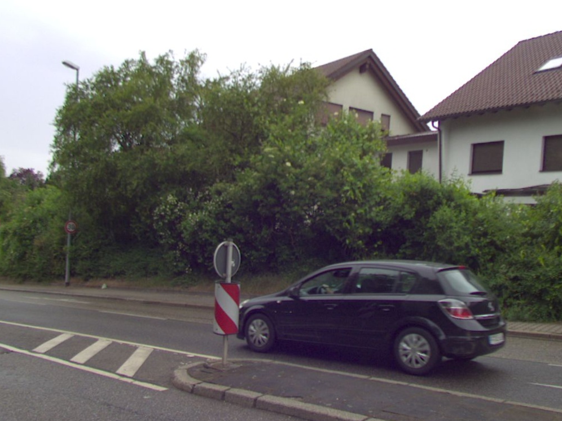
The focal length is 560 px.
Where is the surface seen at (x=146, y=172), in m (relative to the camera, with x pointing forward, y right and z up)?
(21.35, -5.13, 1.41)

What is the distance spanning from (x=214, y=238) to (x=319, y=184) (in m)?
4.88

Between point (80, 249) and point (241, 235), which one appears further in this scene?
point (80, 249)

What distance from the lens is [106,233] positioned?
25242 mm

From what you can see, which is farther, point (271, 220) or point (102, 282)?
point (102, 282)

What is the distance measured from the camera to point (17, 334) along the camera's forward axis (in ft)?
33.4

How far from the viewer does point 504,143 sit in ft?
78.0

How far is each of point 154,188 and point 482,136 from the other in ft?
46.3

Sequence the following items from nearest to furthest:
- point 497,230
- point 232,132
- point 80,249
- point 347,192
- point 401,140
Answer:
1. point 497,230
2. point 347,192
3. point 232,132
4. point 80,249
5. point 401,140

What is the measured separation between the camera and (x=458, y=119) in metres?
25.9

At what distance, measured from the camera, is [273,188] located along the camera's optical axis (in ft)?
58.5

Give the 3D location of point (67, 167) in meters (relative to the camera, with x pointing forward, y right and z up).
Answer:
(23.81, -9.04, 1.79)

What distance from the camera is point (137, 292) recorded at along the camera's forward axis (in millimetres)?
22619

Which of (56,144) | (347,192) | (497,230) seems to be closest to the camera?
(497,230)

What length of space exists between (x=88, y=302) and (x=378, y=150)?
11.3m

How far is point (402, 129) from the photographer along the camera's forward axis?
35.2m

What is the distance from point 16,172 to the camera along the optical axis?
195 ft

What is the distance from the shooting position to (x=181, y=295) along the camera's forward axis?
20.9 m

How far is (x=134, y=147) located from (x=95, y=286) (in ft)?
21.0

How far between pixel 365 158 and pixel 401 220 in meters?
2.07

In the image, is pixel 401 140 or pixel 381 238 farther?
pixel 401 140

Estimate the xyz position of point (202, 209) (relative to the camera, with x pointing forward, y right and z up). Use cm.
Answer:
(2112, -298, 4)

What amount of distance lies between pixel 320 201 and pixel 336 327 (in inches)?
364
